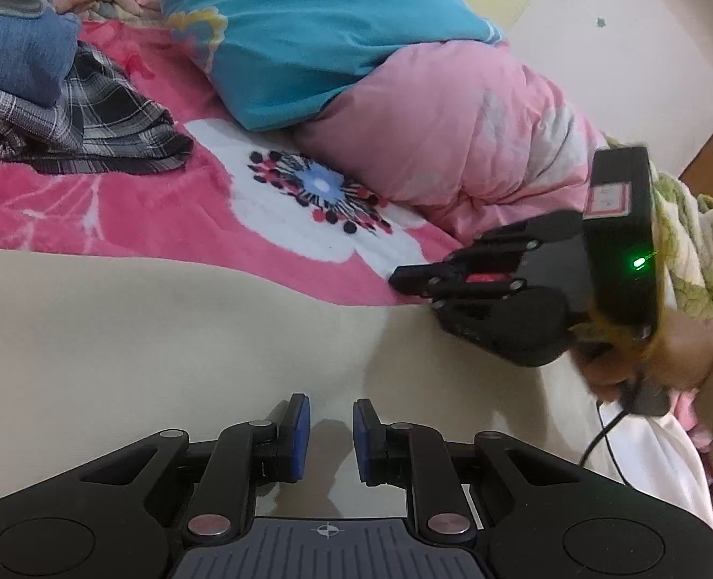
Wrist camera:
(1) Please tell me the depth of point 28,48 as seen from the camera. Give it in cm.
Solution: 12.1 cm
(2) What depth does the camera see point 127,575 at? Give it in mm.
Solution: 42 mm
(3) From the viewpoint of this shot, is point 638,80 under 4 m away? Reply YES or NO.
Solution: YES
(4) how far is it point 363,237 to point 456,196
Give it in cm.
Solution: 12.9 cm
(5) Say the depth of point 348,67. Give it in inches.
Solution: 11.8 in
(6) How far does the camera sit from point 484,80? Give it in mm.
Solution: 338 mm
